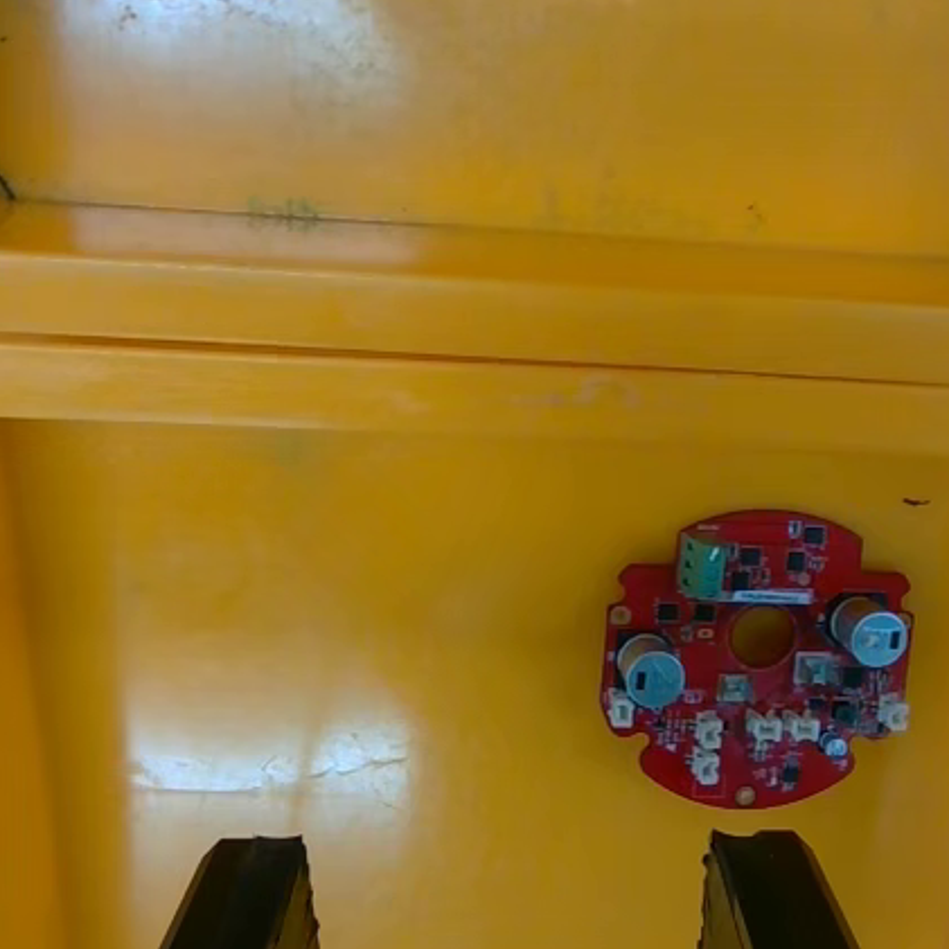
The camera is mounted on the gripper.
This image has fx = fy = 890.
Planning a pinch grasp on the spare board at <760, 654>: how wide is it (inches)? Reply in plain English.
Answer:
To grasp the spare board at <760, 654>, the gripper must open about 3.6 inches.
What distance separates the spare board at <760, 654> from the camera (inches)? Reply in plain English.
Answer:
The depth of the spare board at <760, 654> is 10.3 inches.
